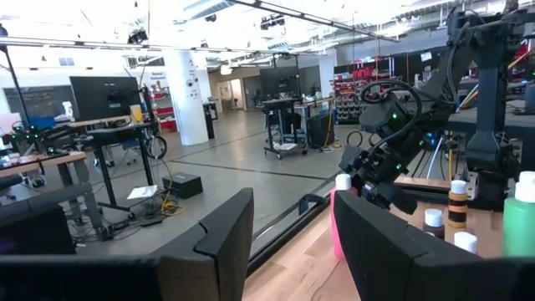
| the pink bottle at pixel (343, 178) depth along approach from the gripper tips | 360mm |
| lateral and vertical gripper move to the green paint bottle at pixel (519, 207) | 336mm to the right, 144mm down |
| the pink bottle at pixel (343, 178) L/R of the jaws | right |
| the green paint bottle at pixel (519, 207) forward distance from tips along the gripper's axis | 229mm |
| fingertips to the white cap at pixel (465, 241) | 390mm |
